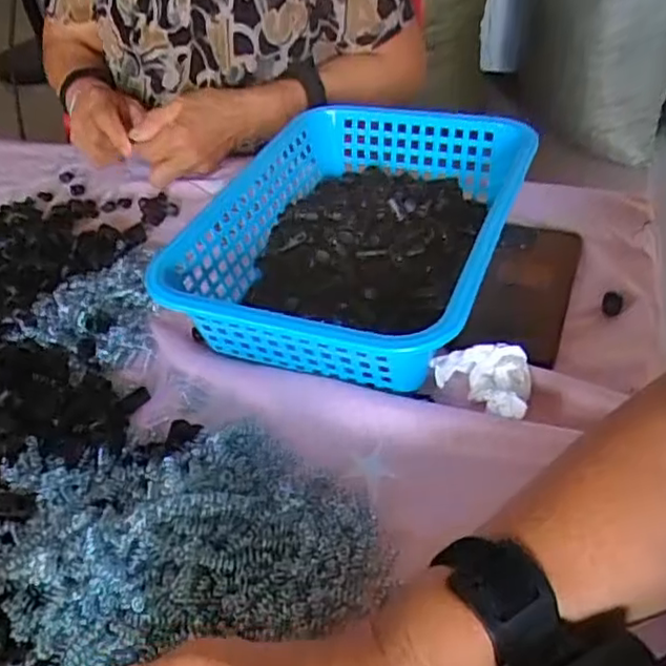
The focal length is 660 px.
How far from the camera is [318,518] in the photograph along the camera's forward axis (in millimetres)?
377

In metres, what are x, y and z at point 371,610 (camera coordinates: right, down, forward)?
(0.020, 0.144, 0.343)

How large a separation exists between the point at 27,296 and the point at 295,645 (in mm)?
362

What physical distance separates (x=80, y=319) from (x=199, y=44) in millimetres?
363

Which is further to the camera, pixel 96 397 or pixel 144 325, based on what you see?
pixel 144 325

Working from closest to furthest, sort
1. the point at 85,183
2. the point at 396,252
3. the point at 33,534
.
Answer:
the point at 33,534 → the point at 396,252 → the point at 85,183

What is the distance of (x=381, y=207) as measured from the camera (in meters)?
0.540

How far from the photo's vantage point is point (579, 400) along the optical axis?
0.422 meters

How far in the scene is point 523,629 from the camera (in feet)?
0.917

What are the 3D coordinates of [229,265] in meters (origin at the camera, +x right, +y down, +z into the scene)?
(-0.081, -0.053, 0.521)

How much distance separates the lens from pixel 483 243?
441 millimetres

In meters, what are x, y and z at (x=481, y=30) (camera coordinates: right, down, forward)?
(0.377, -0.766, 1.679)

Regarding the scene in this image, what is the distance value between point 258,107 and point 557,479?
0.538m

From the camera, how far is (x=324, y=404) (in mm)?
441

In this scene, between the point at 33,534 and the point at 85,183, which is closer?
the point at 33,534

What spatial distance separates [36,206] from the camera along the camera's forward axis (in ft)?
2.257

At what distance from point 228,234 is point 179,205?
0.176 meters

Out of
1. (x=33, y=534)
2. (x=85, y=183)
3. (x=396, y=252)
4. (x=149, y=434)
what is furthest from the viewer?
(x=85, y=183)

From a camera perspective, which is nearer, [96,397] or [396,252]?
[96,397]

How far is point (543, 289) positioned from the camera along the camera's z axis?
1.695ft

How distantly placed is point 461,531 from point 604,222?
1.050 feet

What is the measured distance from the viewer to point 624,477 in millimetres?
310

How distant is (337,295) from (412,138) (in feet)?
0.627
